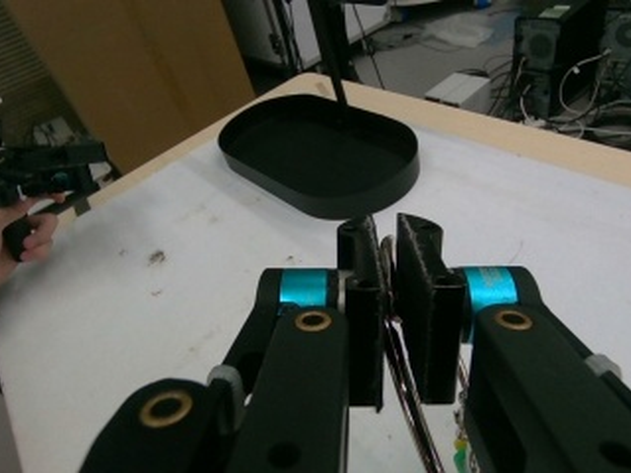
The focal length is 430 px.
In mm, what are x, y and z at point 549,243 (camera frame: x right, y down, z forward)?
(195, 6, 346)

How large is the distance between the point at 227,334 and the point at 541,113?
1.616 metres

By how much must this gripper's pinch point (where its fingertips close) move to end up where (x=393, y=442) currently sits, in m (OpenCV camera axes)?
(0.034, 0.124, 0.156)

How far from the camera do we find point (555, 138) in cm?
47.2

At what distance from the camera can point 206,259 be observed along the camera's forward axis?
0.447m

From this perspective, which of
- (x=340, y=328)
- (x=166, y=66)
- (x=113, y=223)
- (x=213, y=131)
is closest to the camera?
(x=340, y=328)

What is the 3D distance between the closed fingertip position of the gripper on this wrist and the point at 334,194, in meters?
0.356

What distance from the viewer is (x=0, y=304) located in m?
0.483

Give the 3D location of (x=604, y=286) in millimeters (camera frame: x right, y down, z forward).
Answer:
(215, 37, 304)

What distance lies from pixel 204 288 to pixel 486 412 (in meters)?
0.373

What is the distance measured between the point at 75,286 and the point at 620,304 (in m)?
0.505

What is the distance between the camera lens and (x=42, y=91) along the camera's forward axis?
2.176 meters

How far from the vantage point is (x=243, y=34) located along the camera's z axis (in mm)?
2403

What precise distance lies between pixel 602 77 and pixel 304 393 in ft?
6.122

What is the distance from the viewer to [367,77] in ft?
7.337

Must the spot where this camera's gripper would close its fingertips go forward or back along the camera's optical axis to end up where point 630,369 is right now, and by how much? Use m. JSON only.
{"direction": "forward", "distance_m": 0.148}

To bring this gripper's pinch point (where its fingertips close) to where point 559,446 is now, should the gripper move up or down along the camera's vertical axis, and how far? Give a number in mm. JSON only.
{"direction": "down", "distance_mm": 16}

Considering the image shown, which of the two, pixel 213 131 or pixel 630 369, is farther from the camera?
pixel 213 131

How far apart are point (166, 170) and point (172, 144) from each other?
149.2 cm

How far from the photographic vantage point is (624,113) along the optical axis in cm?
143.5

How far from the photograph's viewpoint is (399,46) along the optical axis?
2.434m

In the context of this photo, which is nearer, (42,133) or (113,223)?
(113,223)

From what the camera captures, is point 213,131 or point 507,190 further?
point 213,131

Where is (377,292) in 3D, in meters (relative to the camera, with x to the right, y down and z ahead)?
(0.012, 0.010, 0.079)

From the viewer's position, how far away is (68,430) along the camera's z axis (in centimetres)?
34.0

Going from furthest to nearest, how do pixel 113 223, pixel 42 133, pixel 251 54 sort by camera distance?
pixel 251 54 > pixel 42 133 > pixel 113 223

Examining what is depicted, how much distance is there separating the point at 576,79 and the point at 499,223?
1.537 meters
